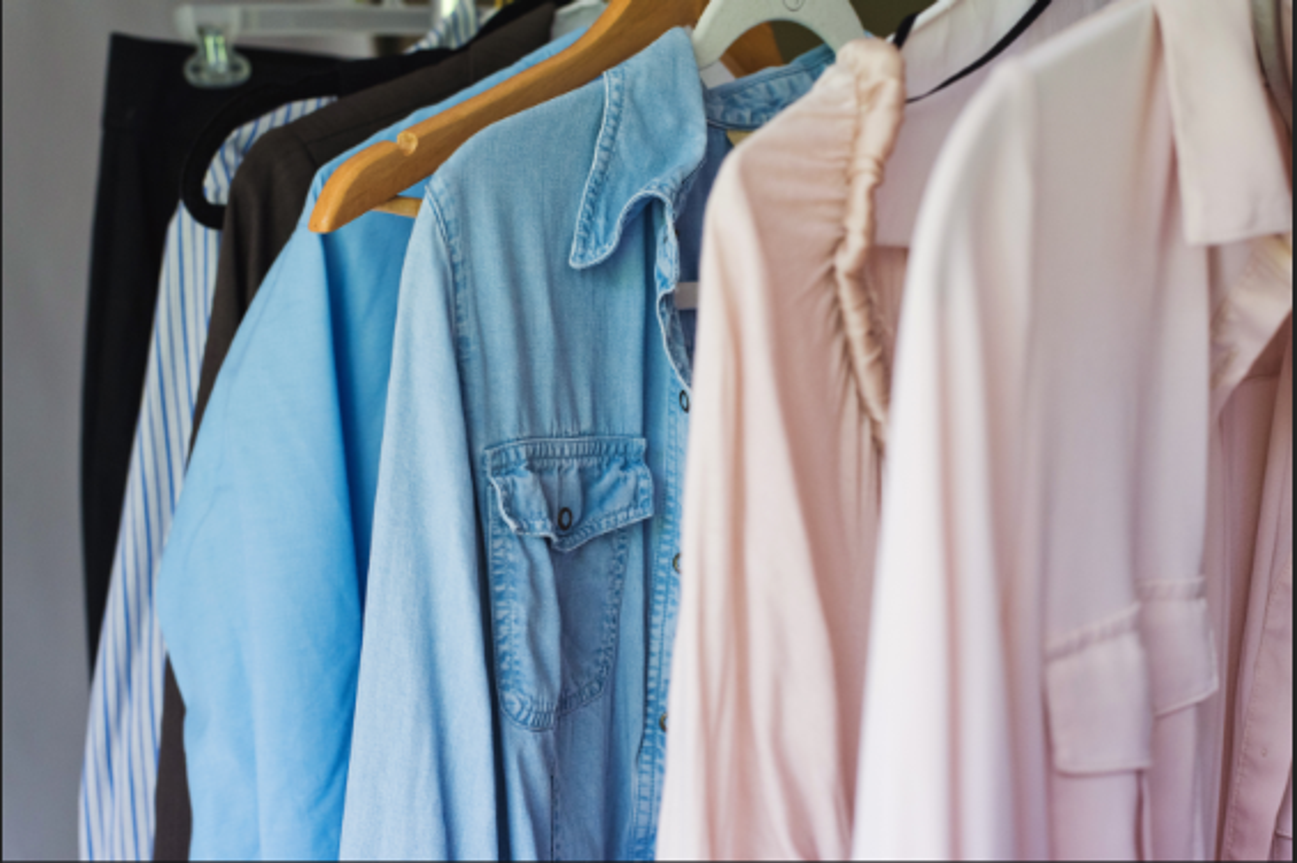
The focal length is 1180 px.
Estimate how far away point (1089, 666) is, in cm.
41.7
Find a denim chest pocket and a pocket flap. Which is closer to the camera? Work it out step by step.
Denim chest pocket: pixel (561, 568), depth ≈ 58.4 cm
Pocket flap: pixel (1100, 698), depth ≈ 41.5 cm
Compare the depths: 41.5 < 58.4
Closer to the camera: pocket flap
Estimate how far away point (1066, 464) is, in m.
0.411
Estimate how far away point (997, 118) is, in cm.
37.7
